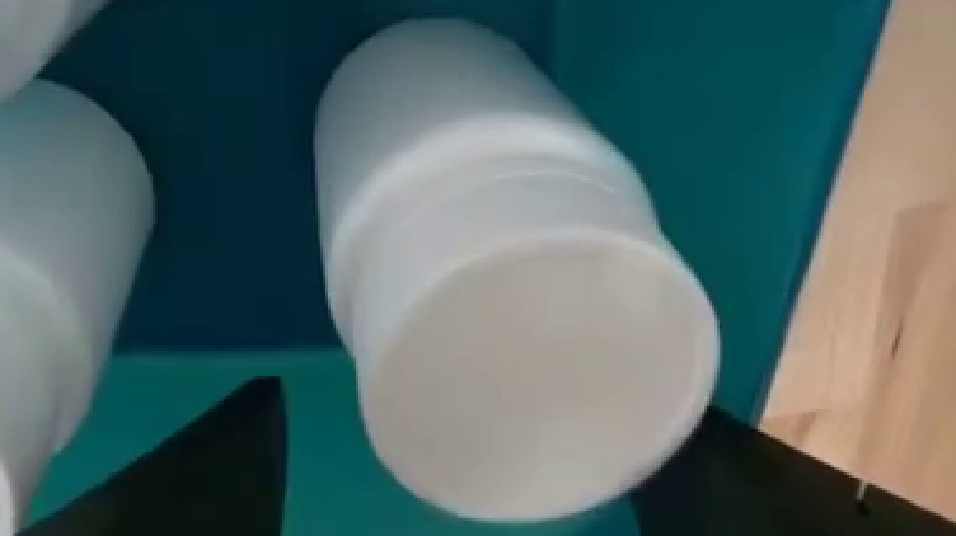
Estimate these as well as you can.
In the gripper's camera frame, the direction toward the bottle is up.
